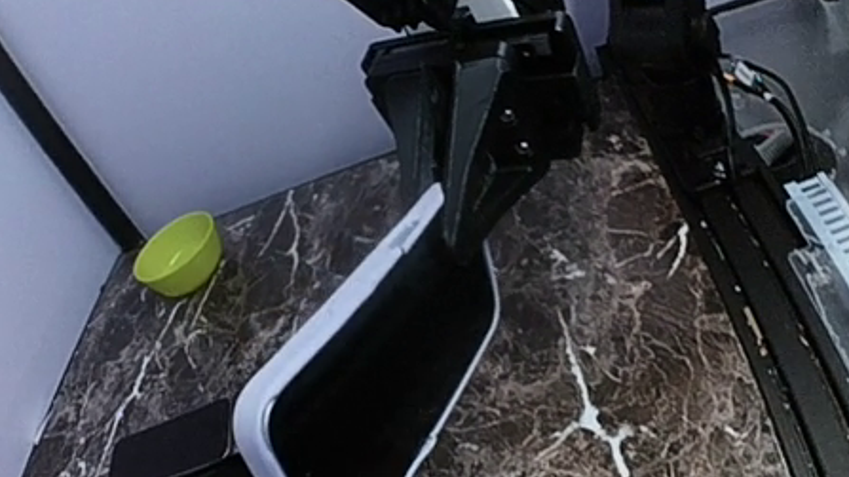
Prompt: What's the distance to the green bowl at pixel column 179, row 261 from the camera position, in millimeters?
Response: It's roughly 750 mm from the lens.

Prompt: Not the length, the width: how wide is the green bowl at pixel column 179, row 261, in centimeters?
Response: 10.3 cm or so.

